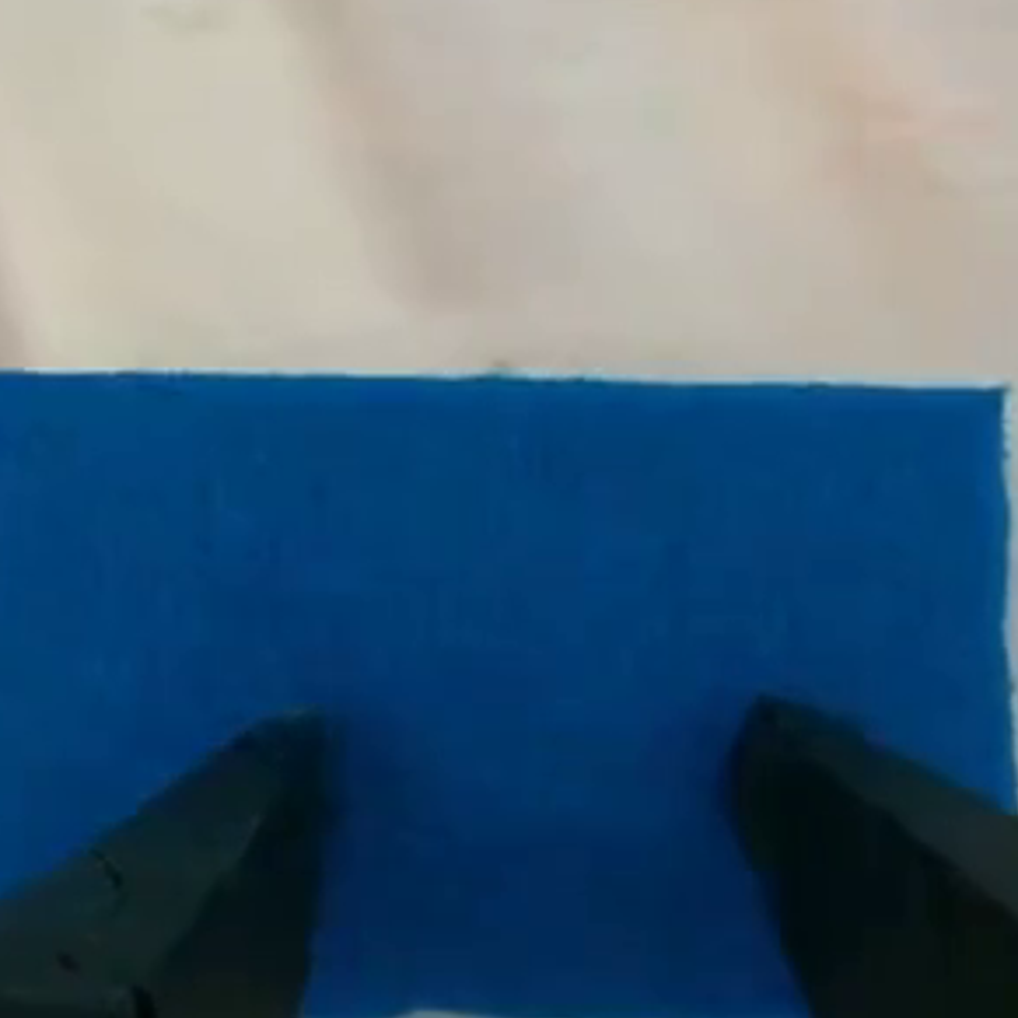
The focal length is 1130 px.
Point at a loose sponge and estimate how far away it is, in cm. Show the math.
Position in the image: (488, 585)
Opposite edges: (470, 1014), (481, 381)
Size in pixels = sqrt((481 - 470)^2 + (1014 - 381)^2) = 633 px
Real size ≈ 5.7 cm
Depth = focal length * real size / size in pixels = 1130 * 5.7 / 633 = 10.2 cm
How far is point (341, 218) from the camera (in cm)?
12.6
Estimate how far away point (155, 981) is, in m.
0.058
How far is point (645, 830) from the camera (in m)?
0.100
